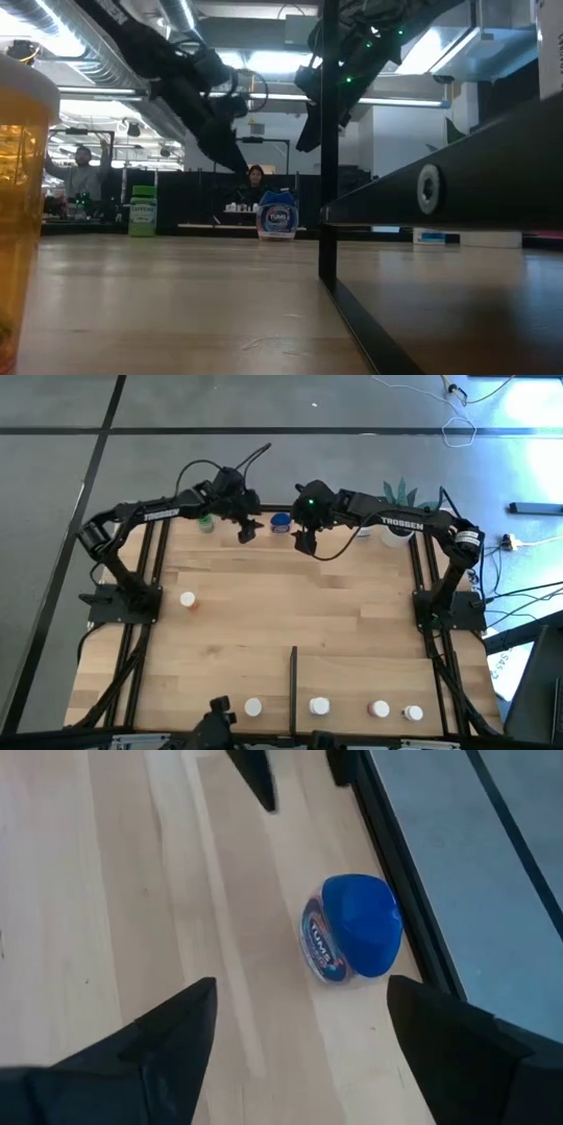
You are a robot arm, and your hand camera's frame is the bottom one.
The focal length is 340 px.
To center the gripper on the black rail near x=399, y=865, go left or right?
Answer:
right
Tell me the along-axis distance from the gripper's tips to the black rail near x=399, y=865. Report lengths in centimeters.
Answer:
22.2
